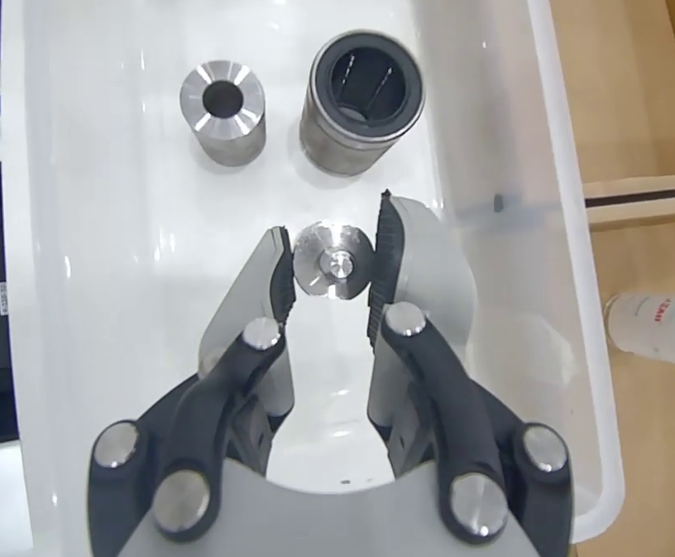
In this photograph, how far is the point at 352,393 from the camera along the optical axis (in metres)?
0.238

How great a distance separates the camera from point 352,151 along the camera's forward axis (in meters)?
0.177

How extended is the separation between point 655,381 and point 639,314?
0.229 feet

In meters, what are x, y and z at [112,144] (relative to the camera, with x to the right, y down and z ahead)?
(-0.118, -0.069, 0.200)

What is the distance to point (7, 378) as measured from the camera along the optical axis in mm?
509

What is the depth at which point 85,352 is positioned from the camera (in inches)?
6.06

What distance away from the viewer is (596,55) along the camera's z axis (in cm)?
25.1

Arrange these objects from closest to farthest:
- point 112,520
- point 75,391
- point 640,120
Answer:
point 112,520, point 75,391, point 640,120

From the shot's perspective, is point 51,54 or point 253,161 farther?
point 253,161

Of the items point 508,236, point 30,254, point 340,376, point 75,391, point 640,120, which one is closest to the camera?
point 30,254

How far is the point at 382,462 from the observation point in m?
0.241

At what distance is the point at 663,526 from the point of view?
0.890 ft

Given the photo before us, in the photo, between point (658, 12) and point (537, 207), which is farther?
point (658, 12)

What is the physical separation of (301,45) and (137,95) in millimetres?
98

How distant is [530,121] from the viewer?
157 mm

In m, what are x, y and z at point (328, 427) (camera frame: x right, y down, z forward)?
(-0.006, 0.084, 0.236)

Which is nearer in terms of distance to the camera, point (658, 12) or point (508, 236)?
point (508, 236)

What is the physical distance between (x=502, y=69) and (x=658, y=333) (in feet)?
0.570

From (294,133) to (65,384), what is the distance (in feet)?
0.536

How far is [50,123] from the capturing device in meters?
0.133

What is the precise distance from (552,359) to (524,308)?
0.025 meters

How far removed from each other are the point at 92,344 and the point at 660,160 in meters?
0.361

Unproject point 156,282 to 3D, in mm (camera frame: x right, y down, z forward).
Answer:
(-99, 2, 217)
